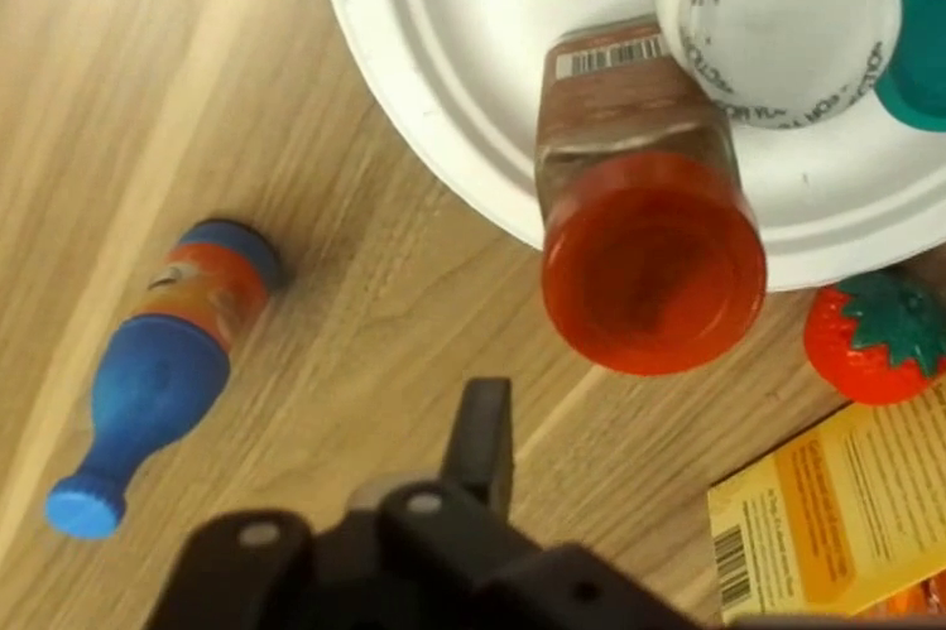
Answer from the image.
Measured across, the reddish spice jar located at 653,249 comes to 4 cm.
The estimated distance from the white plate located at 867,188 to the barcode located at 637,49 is 9 cm.
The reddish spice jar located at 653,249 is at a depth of 17 cm.
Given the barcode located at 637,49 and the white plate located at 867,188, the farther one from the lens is the white plate.
